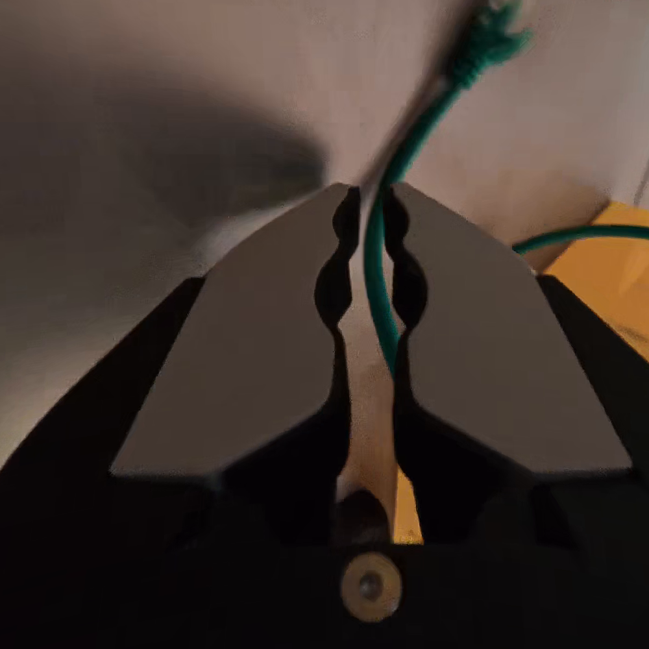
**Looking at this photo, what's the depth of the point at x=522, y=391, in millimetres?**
About 75 millimetres.

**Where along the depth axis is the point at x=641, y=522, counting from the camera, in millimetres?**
About 61 millimetres from the camera.

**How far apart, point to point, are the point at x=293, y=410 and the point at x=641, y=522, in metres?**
Around 0.044 metres, point to point.

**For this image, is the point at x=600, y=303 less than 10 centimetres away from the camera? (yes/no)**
No

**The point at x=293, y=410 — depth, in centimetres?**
Close to 7.6 centimetres.

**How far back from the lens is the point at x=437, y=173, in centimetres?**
Roughly 17.8 centimetres.

